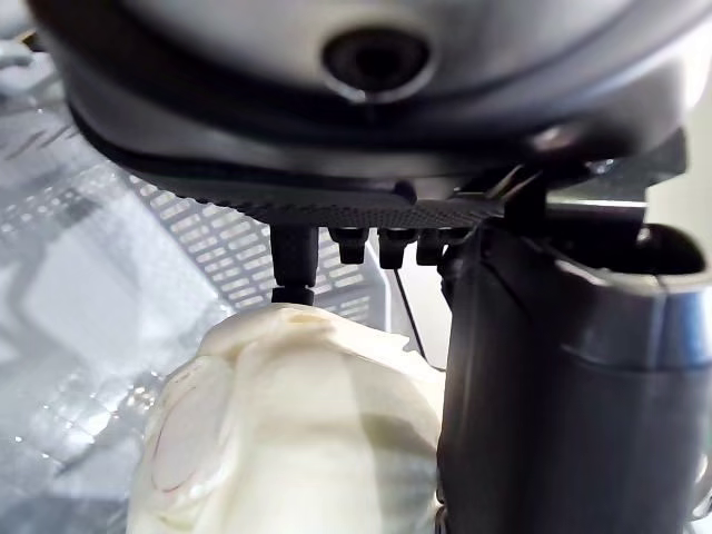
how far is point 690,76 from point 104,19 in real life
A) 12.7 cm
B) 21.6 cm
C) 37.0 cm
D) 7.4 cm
D) 7.4 cm
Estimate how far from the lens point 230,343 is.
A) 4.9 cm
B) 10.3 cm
B) 10.3 cm
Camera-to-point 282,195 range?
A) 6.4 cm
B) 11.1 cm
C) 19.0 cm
A) 6.4 cm
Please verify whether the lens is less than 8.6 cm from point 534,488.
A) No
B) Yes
B) Yes
